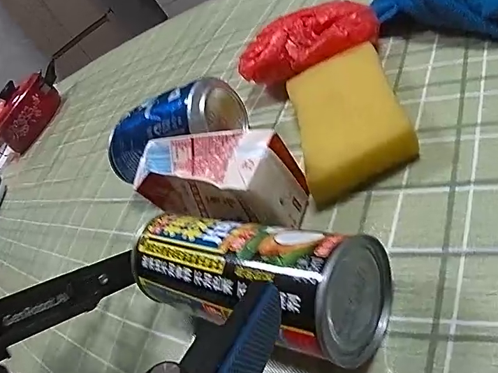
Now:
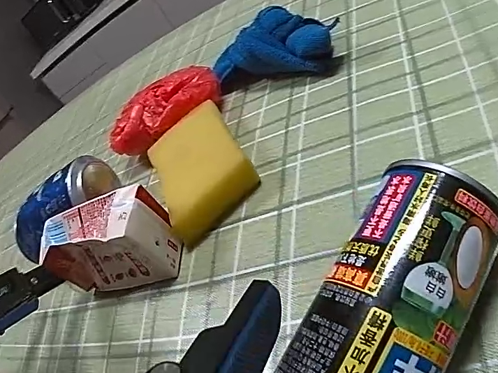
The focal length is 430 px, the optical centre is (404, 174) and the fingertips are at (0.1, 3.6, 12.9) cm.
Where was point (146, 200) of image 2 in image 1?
[279, 151]
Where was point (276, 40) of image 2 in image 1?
out of view
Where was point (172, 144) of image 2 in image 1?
[321, 83]
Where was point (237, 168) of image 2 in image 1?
[401, 128]
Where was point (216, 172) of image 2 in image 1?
[375, 127]
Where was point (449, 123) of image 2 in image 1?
out of view
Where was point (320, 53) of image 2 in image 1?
out of view
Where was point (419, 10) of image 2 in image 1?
out of view
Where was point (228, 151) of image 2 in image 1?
[388, 105]
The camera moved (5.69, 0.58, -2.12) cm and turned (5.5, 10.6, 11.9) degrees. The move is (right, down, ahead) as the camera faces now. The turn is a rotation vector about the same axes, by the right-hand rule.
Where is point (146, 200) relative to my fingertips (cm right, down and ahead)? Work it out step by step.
Same point in image 1: (279, 151)
Lens distortion: too large to triangulate
Depth by eye ≈ 21.9 cm
Right of the camera ≈ -15.1 cm
Down from the camera ≈ 1.5 cm
Offset = (right, down, depth) − fingertips = (-15.1, 1.5, 21.9) − (0.1, 3.6, 12.9) = (-15.2, -2.1, 9.0) cm
Between the fingers? no
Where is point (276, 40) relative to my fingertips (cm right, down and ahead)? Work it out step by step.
Same point in image 1: out of view, so can't triangulate
Depth by eye ≈ 29.7 cm
Right of the camera ≈ -9.5 cm
Down from the camera ≈ -9.9 cm
Offset = (right, down, depth) − fingertips = (-9.5, -9.9, 29.7) − (0.1, 3.6, 12.9) = (-9.6, -13.5, 16.8) cm
Between the fingers? no
